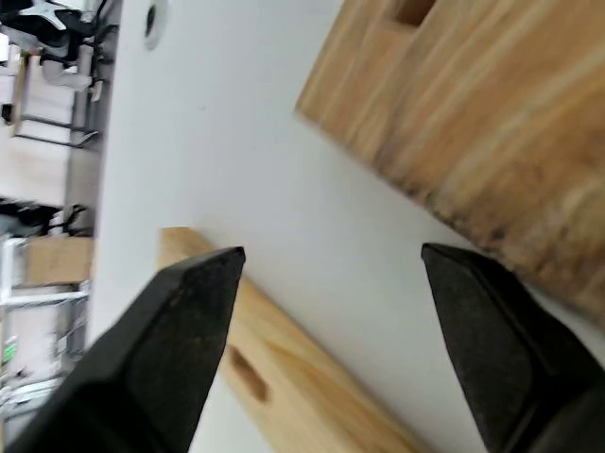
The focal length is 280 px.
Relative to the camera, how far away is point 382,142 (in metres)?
0.084

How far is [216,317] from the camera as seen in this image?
0.079 m

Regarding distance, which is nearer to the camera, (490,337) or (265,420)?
(490,337)

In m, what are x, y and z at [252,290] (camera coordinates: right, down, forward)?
(-0.033, 0.026, 0.151)

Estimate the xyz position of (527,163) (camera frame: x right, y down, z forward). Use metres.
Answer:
(0.047, -0.017, 0.063)

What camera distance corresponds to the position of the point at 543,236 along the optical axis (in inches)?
2.49

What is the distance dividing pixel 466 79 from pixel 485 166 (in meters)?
0.022

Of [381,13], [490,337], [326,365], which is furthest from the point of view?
[326,365]

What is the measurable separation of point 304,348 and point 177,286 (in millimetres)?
78

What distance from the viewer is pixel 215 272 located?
77 mm

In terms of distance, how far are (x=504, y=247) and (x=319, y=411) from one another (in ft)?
0.279

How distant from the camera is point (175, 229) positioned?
7.91 inches

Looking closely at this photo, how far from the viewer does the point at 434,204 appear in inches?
2.96

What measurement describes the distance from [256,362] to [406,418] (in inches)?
2.68

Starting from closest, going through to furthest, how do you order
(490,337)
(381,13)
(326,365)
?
1. (490,337)
2. (381,13)
3. (326,365)

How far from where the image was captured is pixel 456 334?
72 millimetres

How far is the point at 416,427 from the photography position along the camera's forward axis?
0.096 meters

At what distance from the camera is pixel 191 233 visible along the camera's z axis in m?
0.198

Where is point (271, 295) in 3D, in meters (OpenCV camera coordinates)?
(-0.023, 0.028, 0.147)

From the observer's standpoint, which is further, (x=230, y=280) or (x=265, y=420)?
(x=265, y=420)

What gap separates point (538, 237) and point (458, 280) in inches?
0.76

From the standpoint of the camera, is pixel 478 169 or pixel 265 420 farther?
pixel 265 420

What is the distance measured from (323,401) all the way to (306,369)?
0.047 feet
